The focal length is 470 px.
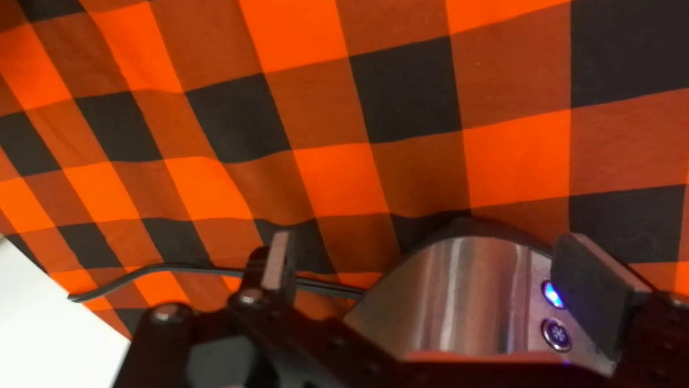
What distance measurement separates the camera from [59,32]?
22.1 cm

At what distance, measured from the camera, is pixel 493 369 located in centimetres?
9.5

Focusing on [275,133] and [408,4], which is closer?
[408,4]

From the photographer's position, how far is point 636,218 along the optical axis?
19.0cm

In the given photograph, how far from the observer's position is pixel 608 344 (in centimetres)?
13.5

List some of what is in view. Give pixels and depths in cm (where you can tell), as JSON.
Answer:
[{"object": "blue-lit button", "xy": [552, 294], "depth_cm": 17.0}, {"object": "black cord", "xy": [180, 267]}]

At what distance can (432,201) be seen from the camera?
0.213 meters

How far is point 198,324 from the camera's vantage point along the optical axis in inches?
4.25

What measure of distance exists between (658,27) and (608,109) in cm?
2.9

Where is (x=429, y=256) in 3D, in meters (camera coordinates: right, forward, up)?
(0.034, 0.191, -0.025)

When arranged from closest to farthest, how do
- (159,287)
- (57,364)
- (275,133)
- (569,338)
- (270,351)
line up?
(270,351) < (569,338) < (275,133) < (159,287) < (57,364)

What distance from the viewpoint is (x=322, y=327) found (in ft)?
0.320

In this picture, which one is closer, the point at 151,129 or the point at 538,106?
the point at 538,106

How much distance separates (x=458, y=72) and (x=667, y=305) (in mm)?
102

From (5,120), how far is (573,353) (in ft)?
1.013

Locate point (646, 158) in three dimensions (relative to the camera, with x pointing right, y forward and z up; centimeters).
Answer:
(11.1, 17.5, 1.3)

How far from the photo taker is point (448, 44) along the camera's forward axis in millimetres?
173

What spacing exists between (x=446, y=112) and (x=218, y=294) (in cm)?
19.4
